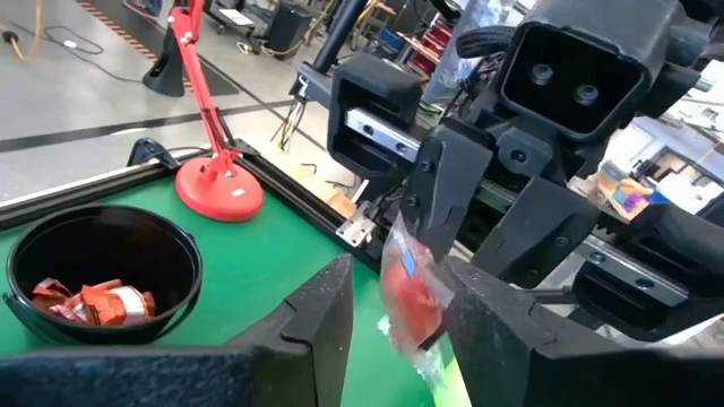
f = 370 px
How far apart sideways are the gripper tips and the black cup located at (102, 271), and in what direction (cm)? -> left: 30.2
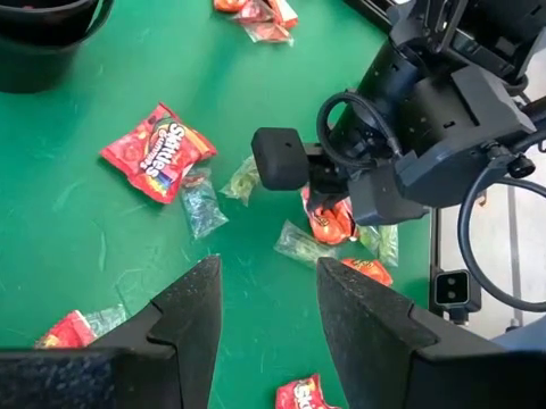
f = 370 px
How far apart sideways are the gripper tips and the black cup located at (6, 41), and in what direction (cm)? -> left: 16.1
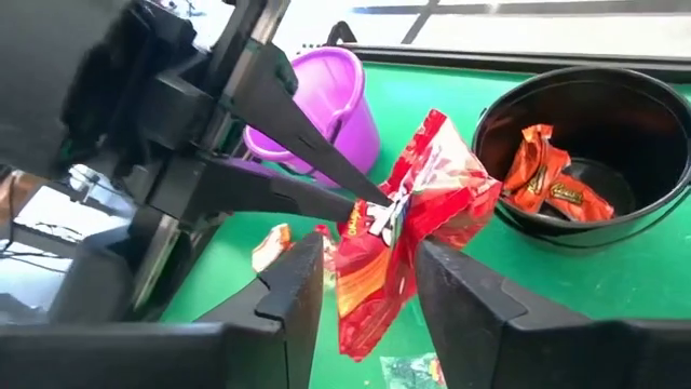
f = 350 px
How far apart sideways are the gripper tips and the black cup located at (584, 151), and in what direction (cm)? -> right: 23.1
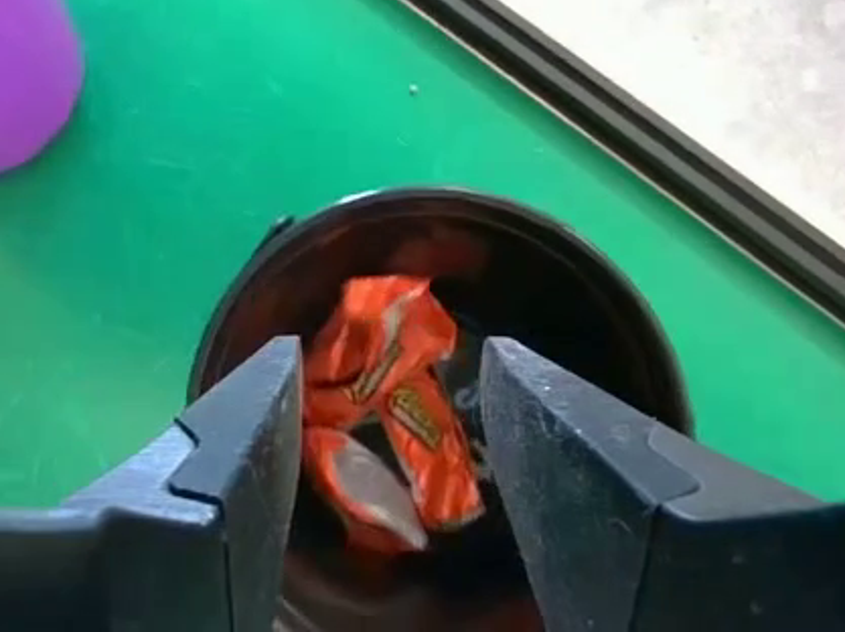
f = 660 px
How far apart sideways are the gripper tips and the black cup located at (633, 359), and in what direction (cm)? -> right: 8.0
